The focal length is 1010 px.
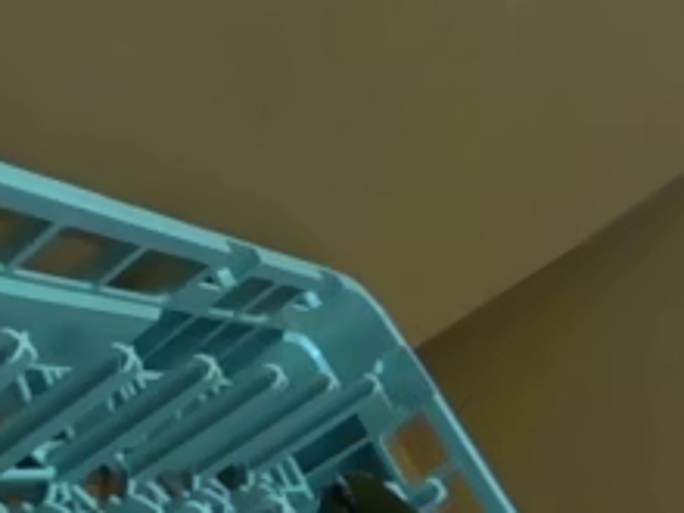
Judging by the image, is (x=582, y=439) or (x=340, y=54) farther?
(x=582, y=439)

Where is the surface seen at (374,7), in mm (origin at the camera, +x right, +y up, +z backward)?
(11, 91, -376)

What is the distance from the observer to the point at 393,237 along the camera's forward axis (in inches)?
22.31

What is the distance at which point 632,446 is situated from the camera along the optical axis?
740 mm

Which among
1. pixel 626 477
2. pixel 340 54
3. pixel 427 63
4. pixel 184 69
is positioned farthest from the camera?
pixel 626 477

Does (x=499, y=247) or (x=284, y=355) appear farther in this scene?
(x=499, y=247)

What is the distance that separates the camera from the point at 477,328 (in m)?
0.779

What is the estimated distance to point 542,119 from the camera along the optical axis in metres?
0.533

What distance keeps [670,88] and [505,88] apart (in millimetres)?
140

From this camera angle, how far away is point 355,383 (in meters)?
0.541

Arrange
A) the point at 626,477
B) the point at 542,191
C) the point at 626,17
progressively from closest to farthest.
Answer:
the point at 626,17, the point at 542,191, the point at 626,477

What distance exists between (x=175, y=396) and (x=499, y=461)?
40.6cm

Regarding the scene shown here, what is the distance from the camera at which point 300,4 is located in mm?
351

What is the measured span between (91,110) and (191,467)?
0.582 ft

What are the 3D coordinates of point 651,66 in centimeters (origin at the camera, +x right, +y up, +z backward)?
(14.7, 9.5, -54.3)

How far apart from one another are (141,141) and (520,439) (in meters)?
0.465

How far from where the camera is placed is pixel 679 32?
0.525 metres

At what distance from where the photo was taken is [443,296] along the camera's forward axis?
68.6cm

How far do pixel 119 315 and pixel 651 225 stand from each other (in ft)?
1.527

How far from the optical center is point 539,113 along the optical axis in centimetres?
52.4

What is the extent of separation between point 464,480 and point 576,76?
200 millimetres

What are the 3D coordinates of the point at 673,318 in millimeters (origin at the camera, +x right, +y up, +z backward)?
(207, -37, -739)
